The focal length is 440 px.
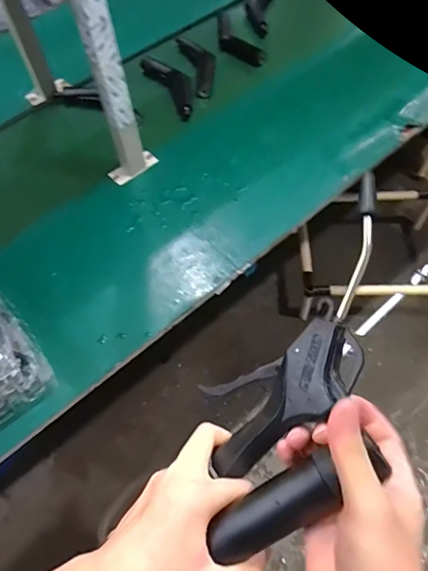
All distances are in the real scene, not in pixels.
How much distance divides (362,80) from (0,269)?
86.3 cm

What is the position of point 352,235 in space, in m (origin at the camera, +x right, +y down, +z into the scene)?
(0.504, -0.181, 1.611)

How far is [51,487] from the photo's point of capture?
1290mm

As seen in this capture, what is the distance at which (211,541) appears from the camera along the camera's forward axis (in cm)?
28.8

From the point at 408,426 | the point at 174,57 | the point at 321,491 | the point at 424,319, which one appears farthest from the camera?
the point at 424,319

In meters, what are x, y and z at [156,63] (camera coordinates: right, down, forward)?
(-0.133, -0.516, 1.029)

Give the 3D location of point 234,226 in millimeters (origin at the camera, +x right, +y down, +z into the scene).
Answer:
(38, -109, 824)

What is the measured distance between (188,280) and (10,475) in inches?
35.51

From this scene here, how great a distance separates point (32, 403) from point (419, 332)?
124.3 centimetres

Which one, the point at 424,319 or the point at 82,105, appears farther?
the point at 424,319

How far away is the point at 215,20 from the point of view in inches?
44.51

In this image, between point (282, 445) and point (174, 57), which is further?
point (174, 57)

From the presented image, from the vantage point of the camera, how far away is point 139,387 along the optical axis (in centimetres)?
139.6

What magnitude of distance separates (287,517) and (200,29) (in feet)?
3.770

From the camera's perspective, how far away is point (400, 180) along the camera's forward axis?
5.706 feet

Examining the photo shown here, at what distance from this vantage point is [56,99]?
100.4 cm

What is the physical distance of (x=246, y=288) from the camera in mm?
1455

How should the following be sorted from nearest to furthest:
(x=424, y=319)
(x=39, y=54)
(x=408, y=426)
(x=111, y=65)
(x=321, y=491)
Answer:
(x=321, y=491)
(x=111, y=65)
(x=39, y=54)
(x=408, y=426)
(x=424, y=319)

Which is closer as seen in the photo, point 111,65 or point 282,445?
point 282,445

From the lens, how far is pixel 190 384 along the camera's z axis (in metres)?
1.416

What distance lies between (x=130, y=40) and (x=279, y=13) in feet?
1.734

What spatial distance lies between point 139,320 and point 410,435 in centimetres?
95.7

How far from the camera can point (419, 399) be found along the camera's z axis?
133.8cm
